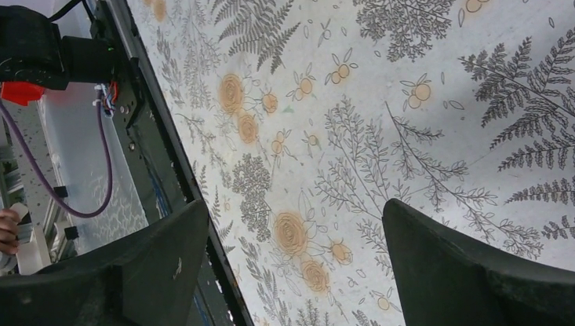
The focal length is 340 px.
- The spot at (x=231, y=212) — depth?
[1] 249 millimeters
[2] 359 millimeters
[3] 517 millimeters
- [2] 359 millimeters
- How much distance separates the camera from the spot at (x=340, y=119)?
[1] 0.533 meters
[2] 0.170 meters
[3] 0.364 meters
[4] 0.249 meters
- [4] 0.249 meters
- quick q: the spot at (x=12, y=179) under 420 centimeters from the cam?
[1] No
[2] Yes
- [2] Yes
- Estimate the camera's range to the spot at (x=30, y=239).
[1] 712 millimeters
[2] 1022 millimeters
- [2] 1022 millimeters
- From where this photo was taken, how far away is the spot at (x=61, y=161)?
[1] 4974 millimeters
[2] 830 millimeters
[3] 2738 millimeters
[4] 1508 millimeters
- [2] 830 millimeters
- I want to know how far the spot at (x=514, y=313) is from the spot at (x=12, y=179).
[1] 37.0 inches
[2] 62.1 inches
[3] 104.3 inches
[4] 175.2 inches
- [3] 104.3 inches
